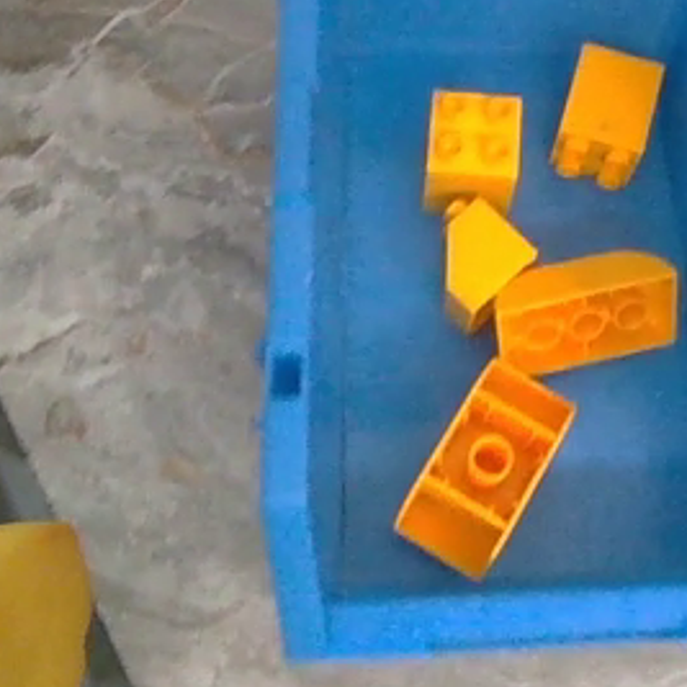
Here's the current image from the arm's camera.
I'm wondering how far the orange-yellow lego @ (587, 310) is from the yellow lego @ (467, 503). Use cm. Just the number. 7.9
The orange-yellow lego @ (587, 310) length? Use cm. Just the number. 6.5
open gripper how much for the yellow lego @ (467, 503)? Use cm. Just the number. 3.2
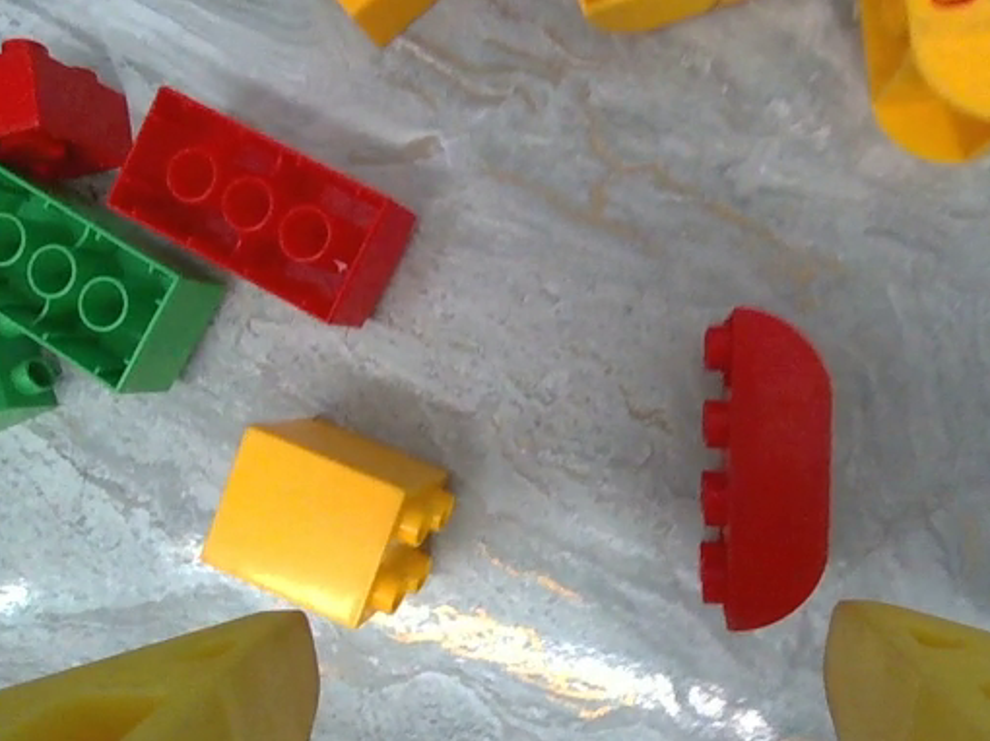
I'm wondering how far the green brick @ (45, 260) is from the yellow brick @ (325, 516). Use cm. Just the number. 9.8
The red lego @ (765, 501) length? Use cm. Just the number. 6.0
open gripper how much for the red lego @ (765, 501)? Use cm. Just the number. 2.0
